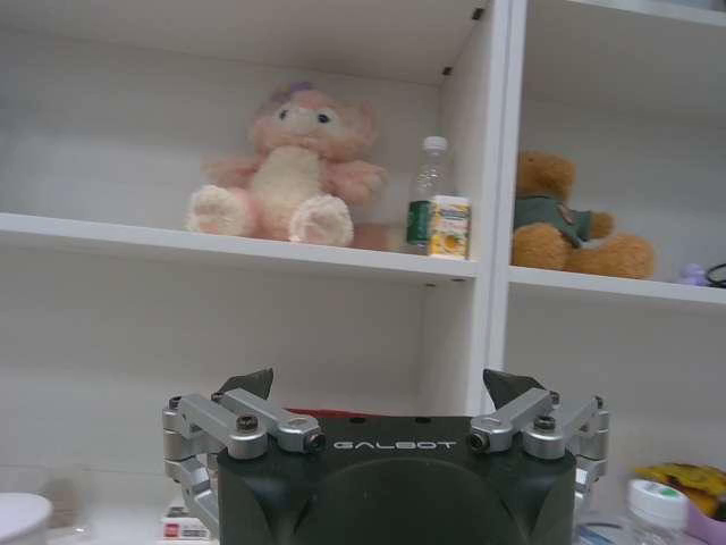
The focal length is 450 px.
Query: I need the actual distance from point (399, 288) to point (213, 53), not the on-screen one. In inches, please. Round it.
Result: ~19 inches
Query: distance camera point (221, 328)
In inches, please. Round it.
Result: ~27 inches
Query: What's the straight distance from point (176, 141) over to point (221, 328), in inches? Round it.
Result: ~12 inches
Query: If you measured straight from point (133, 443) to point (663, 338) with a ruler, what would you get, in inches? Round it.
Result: ~35 inches
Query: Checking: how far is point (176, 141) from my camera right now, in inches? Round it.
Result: ~28 inches
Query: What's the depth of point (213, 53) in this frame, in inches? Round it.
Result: ~28 inches
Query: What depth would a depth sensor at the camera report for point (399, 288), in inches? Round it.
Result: ~29 inches
